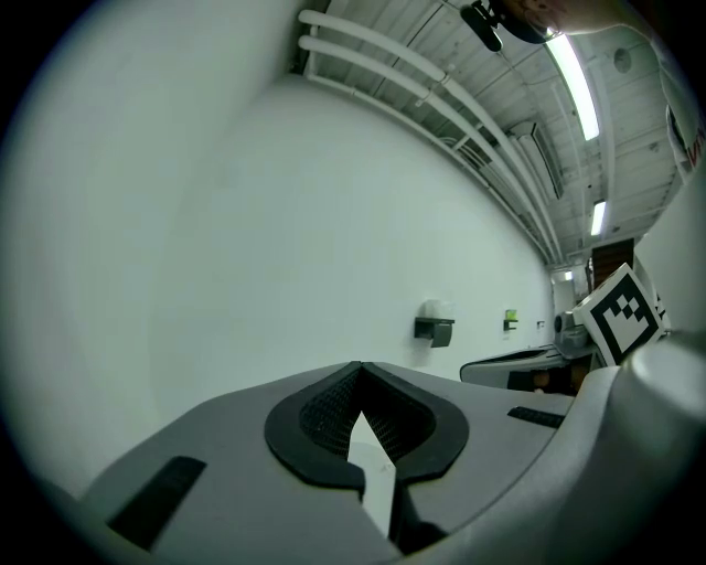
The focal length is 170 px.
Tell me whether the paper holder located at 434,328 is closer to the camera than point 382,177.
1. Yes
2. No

1

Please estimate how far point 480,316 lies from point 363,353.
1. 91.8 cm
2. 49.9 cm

1

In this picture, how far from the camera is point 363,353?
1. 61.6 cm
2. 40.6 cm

1

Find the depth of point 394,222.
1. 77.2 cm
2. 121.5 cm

1

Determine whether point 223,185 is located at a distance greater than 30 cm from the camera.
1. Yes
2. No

1

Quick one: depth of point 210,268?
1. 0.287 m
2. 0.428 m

2

